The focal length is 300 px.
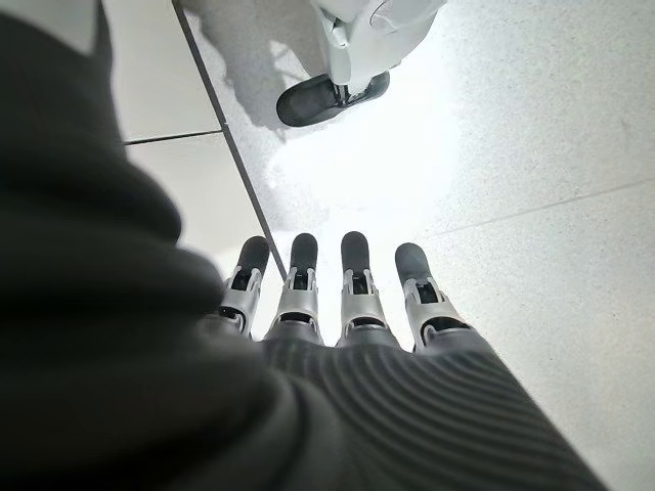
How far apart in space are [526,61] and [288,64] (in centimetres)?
36.2

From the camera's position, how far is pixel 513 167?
19.98 inches

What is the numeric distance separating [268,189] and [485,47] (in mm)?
405

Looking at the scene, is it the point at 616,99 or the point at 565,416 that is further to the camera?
the point at 565,416

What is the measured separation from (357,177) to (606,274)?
1.605 ft

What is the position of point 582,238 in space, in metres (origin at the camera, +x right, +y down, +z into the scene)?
(0.494, -0.015, 0.534)

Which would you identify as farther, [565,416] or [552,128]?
[565,416]

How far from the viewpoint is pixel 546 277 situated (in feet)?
1.856

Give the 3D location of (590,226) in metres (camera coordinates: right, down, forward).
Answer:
(0.499, -0.036, 0.525)

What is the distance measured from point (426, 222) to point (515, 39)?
0.979 feet

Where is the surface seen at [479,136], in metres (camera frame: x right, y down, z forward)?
(0.289, -0.181, 0.497)

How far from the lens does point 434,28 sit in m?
0.455

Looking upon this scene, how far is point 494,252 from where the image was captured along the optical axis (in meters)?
0.561

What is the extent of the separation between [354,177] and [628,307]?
1.903ft

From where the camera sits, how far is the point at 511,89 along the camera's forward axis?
1.541 feet

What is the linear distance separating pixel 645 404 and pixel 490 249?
0.535 metres

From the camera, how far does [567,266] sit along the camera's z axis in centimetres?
55.3

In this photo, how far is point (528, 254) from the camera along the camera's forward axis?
1.820 ft

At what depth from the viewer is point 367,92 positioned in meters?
0.467

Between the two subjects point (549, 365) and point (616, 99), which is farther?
point (549, 365)

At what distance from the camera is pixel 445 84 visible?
47.8cm
